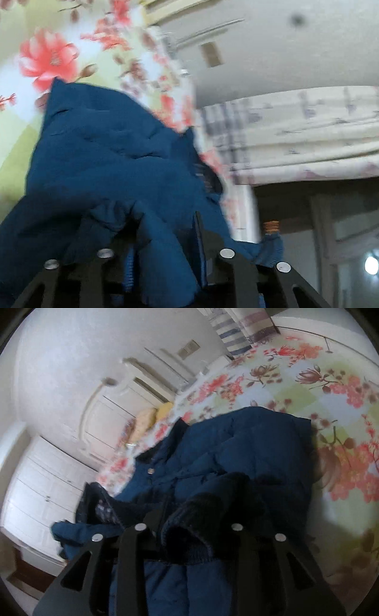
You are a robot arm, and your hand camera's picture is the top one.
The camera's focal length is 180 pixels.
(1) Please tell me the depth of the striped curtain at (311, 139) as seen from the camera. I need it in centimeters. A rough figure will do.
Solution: 81 cm
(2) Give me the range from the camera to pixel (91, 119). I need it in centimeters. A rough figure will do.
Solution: 13 cm
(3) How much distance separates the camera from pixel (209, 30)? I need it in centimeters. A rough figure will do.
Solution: 92 cm
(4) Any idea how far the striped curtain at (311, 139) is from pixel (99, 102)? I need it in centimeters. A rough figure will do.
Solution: 97 cm
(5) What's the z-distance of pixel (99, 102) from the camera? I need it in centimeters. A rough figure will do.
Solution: 16 cm
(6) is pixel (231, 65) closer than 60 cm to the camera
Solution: no
